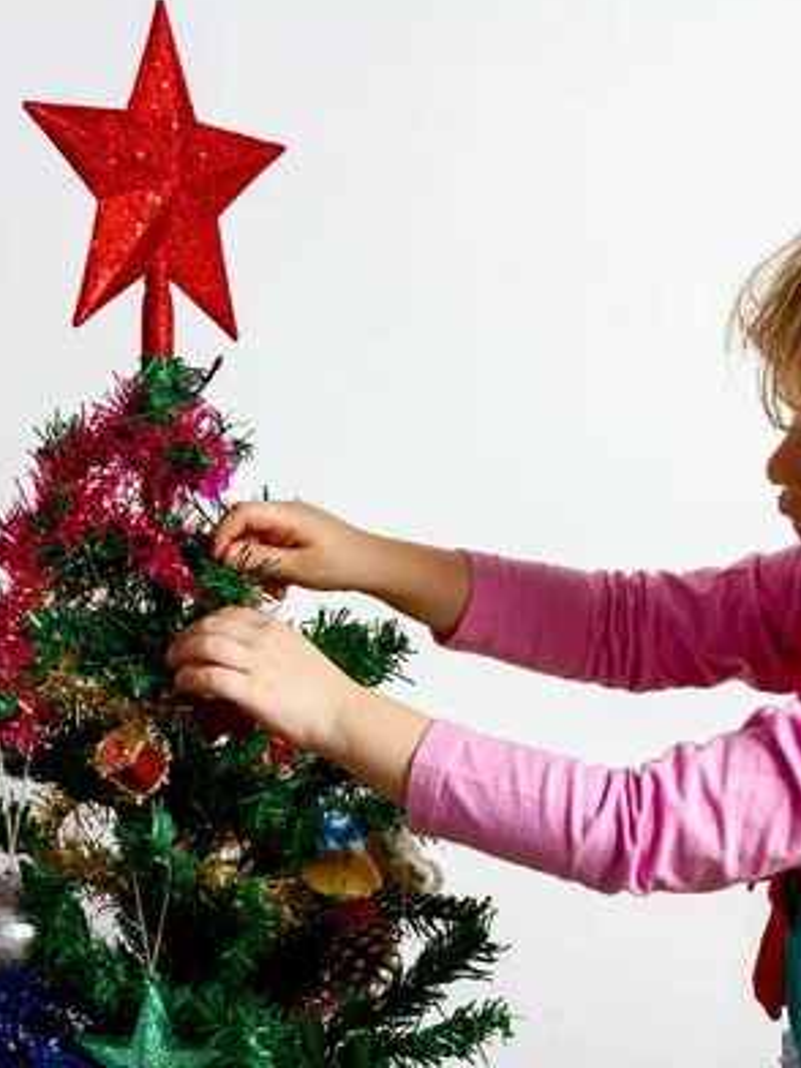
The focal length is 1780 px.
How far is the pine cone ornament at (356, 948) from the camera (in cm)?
84.6
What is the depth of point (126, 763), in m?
0.750
